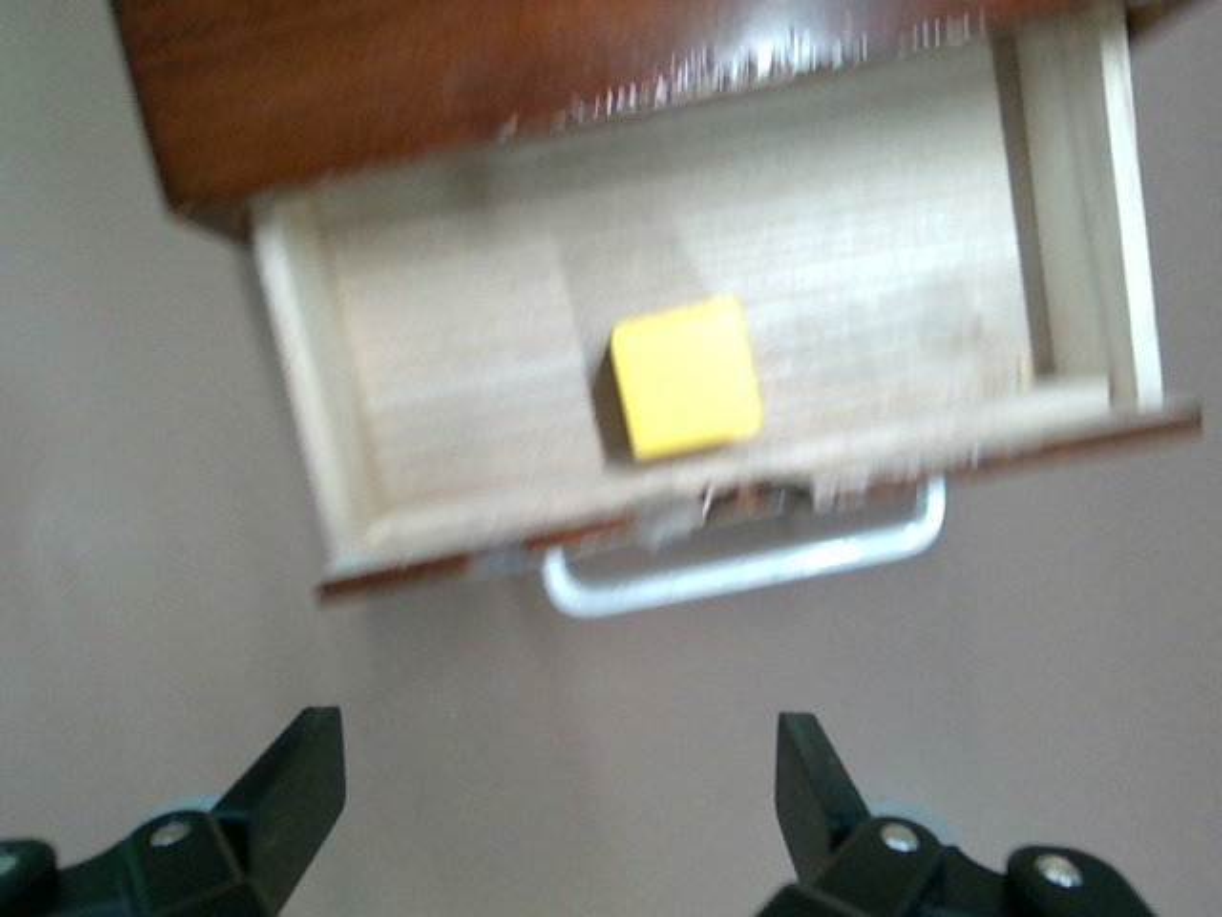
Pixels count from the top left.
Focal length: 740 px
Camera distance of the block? 0.277 m, roughly.
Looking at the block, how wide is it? About 0.051 m, judging by the image.
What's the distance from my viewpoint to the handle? Looks like 0.343 m.
